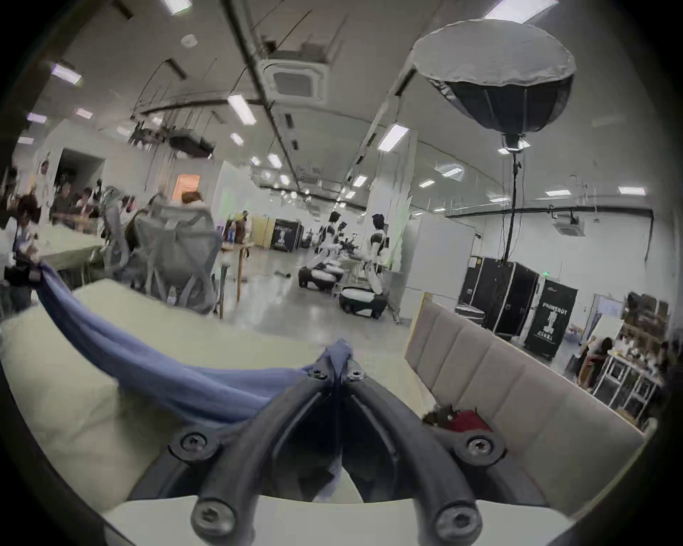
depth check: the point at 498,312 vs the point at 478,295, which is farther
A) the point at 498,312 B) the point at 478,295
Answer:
B) the point at 478,295
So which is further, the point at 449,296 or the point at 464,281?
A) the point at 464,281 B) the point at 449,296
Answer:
A) the point at 464,281
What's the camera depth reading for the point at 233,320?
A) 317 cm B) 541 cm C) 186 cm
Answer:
C) 186 cm
